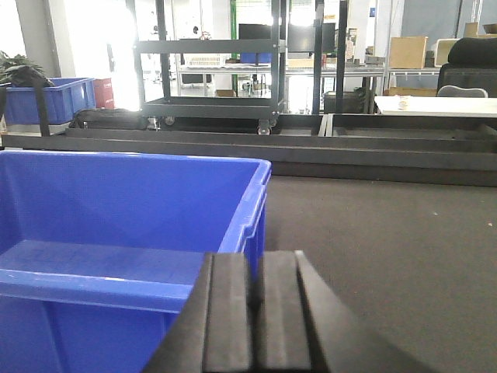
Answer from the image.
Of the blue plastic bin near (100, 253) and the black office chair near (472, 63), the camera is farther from the black office chair.
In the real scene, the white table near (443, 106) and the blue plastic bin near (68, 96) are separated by 2.097 meters, point to point.
